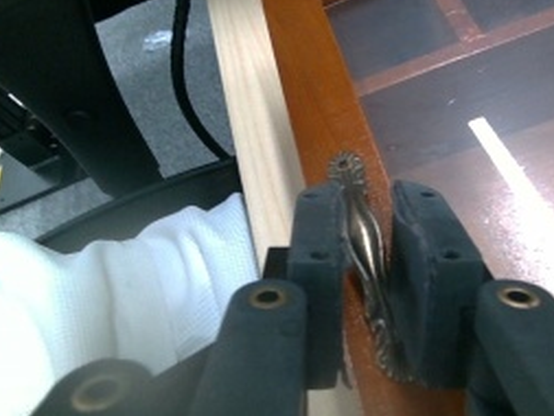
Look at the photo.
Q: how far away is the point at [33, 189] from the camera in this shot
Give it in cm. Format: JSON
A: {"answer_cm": 141.5}
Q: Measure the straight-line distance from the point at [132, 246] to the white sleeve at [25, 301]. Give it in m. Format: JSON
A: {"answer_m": 0.081}
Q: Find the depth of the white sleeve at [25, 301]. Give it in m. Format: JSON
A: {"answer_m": 0.261}
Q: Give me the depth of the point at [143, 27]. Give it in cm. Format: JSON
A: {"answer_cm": 170.0}
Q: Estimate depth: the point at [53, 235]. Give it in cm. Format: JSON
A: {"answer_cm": 46.2}
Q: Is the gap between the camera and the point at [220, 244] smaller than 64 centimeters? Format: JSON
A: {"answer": true}
